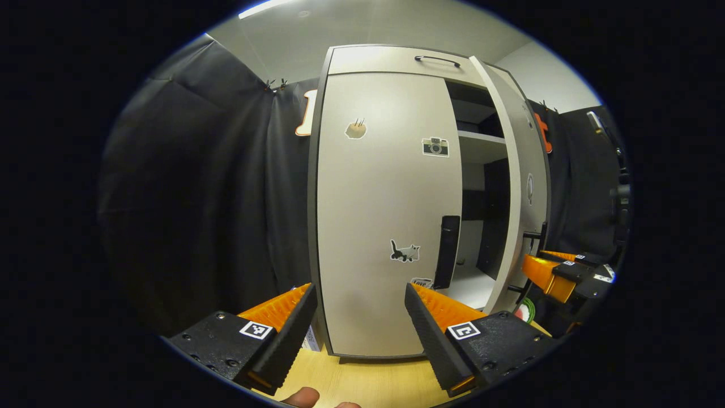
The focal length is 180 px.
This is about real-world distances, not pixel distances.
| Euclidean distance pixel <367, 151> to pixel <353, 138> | 35 millimetres |
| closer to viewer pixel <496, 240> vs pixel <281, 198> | pixel <496, 240> |
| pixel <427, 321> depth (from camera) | 82 millimetres |
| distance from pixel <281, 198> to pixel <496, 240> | 874 millimetres |
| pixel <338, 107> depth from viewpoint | 287 millimetres |
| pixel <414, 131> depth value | 277 millimetres |
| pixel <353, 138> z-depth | 289 millimetres |
